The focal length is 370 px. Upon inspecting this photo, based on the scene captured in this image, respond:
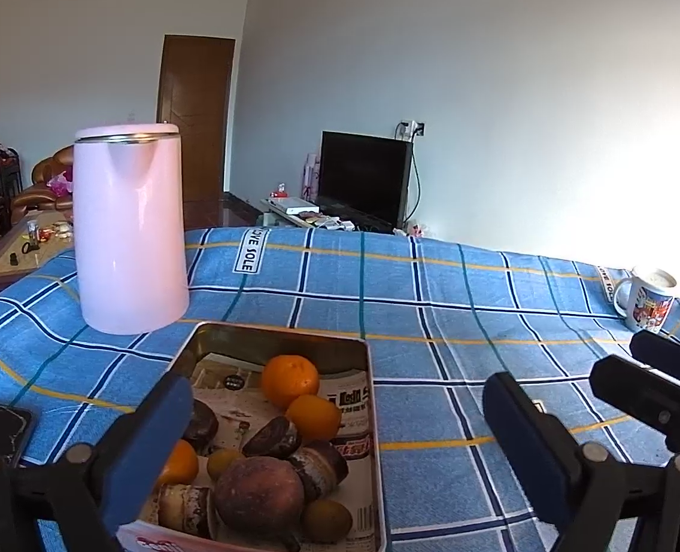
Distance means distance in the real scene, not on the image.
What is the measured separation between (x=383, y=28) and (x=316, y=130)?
0.980 meters

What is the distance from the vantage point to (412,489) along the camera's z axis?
21.6 centimetres

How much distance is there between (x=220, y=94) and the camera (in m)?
3.949

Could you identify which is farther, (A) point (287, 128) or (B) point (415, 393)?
(A) point (287, 128)

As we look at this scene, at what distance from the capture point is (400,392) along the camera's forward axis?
315 millimetres

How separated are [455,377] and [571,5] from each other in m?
1.558

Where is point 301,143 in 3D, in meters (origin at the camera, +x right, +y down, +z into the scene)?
(-0.306, -1.073, 2.813)

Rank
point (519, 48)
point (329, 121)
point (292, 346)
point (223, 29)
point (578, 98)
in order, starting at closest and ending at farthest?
1. point (292, 346)
2. point (578, 98)
3. point (519, 48)
4. point (329, 121)
5. point (223, 29)

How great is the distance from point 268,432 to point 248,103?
4.127 metres

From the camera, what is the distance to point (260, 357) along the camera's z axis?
320 millimetres

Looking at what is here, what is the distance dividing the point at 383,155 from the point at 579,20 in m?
1.189

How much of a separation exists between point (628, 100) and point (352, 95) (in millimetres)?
1703

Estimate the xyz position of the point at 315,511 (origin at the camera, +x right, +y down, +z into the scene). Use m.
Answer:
(-0.013, 0.131, 0.173)

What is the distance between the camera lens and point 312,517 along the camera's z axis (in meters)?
0.170

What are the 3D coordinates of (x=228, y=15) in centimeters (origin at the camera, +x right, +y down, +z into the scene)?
(-135.7, -320.8, 351.2)

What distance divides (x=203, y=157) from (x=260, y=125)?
1092mm

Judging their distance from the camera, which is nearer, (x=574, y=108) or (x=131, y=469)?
(x=131, y=469)

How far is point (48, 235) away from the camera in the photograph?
1.441 meters

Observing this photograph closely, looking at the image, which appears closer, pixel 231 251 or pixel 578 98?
pixel 231 251

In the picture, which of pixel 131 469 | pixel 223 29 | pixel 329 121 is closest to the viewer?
pixel 131 469

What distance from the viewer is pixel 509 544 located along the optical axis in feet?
0.550

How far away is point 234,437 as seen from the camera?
0.244m

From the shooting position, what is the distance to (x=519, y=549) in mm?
163
